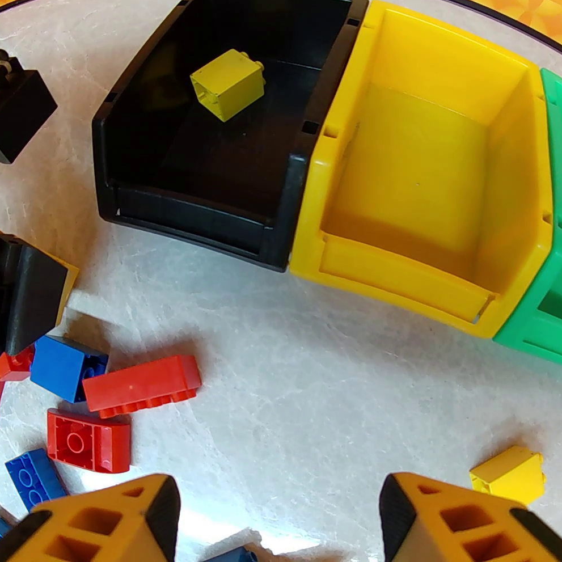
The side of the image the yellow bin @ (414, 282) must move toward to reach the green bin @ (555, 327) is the right.
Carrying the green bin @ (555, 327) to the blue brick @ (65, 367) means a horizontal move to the left in the frame.
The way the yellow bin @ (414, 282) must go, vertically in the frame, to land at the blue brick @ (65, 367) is down.
